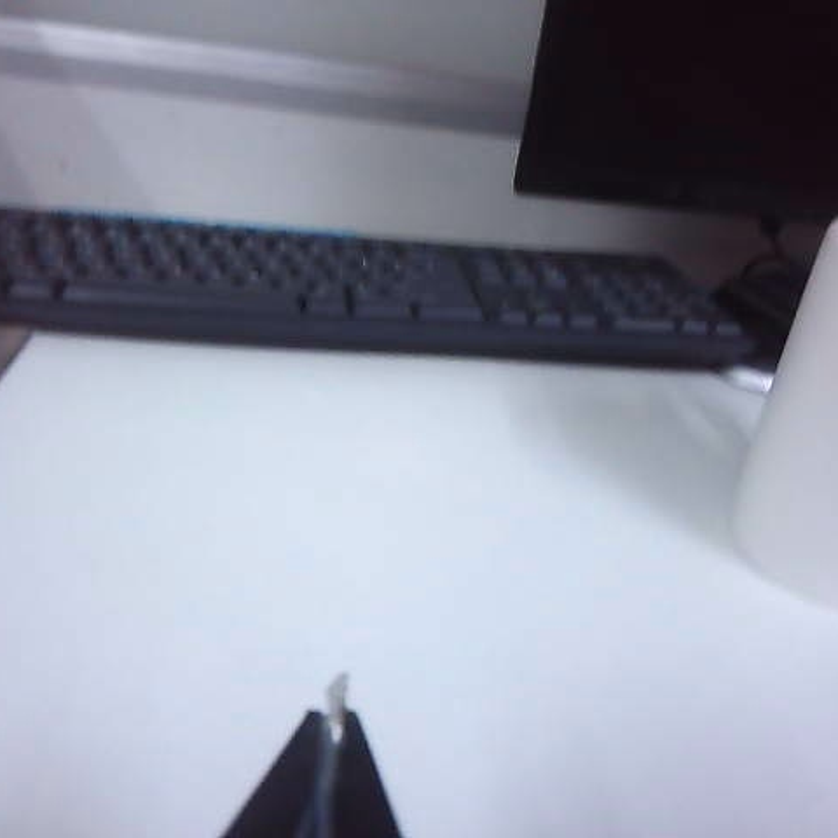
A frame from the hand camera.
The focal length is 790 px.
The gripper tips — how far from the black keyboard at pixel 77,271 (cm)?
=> Estimated at 32.3 centimetres.
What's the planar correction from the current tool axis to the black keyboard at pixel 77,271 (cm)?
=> It's 14.7 centimetres to the left and 3.7 centimetres down.
